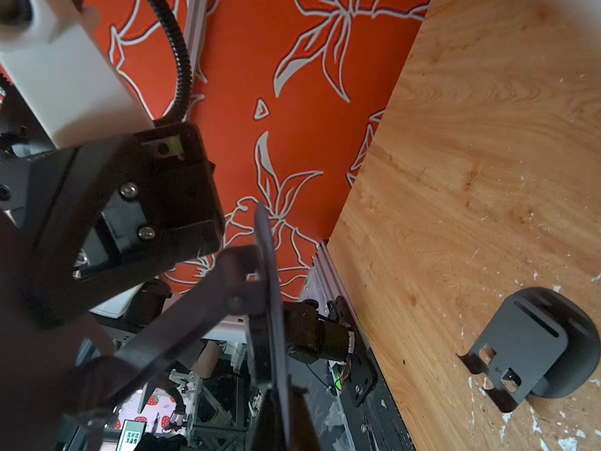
Give me the longest visible dimension of the black phone stand. Give it in cm.
11.2
What's the distance to the black phone stand from the camera position in cm?
24.9
